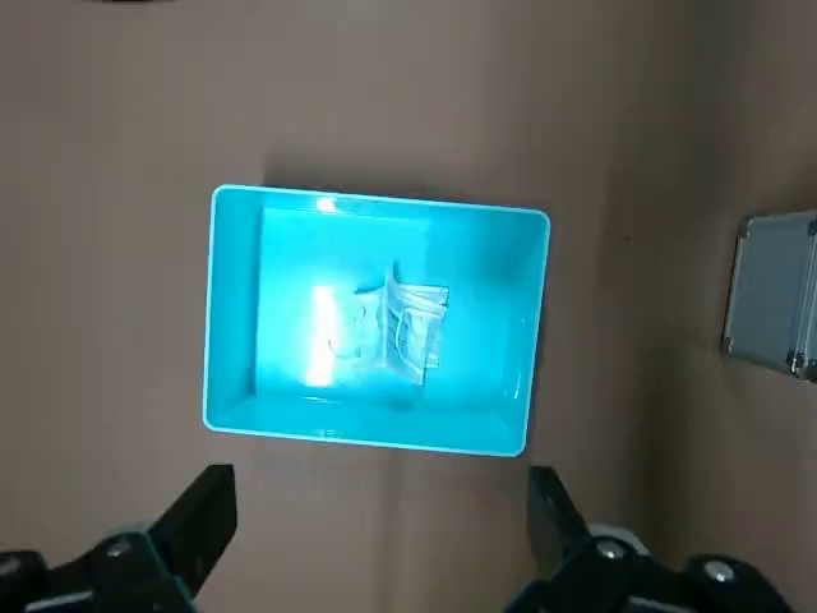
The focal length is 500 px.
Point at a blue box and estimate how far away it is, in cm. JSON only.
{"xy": [290, 249], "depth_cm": 57.4}
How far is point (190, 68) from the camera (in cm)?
55.3
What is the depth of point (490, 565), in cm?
60.7
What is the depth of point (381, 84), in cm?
55.3
